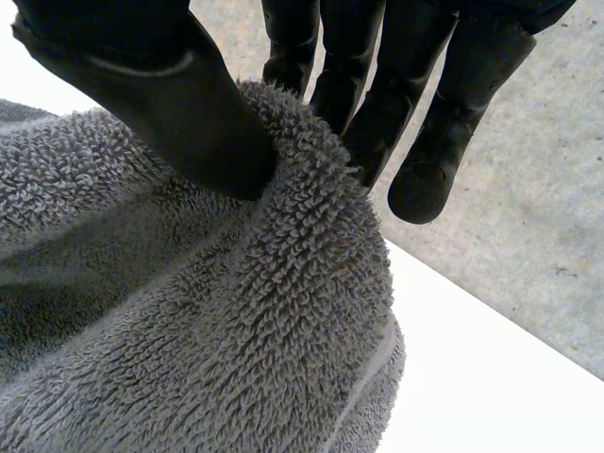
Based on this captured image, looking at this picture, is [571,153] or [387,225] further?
[387,225]

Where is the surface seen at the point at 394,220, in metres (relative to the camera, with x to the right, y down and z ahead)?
(0.167, -0.005, 0.647)

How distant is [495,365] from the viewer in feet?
1.639

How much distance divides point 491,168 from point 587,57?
18.1 centimetres

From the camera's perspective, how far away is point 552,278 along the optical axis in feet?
1.803

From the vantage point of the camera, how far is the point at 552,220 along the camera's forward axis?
539mm

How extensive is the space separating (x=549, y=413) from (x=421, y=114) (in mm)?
451

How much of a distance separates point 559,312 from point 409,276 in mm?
225

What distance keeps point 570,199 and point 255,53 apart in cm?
58.9

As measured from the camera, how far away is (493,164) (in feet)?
1.850

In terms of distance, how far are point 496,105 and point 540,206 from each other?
163mm

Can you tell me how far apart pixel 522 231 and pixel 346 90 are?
531 mm

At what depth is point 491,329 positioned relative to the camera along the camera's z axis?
553 mm

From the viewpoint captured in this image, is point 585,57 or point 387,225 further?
point 387,225

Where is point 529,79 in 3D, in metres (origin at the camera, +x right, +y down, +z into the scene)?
(0.330, -0.205, 0.526)

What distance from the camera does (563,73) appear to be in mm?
507

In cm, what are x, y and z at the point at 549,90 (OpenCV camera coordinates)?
(35.3, -18.7, 51.8)

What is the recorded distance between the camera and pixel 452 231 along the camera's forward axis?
0.605 metres

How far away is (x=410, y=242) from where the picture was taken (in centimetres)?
63.9

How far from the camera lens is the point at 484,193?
22.65 inches
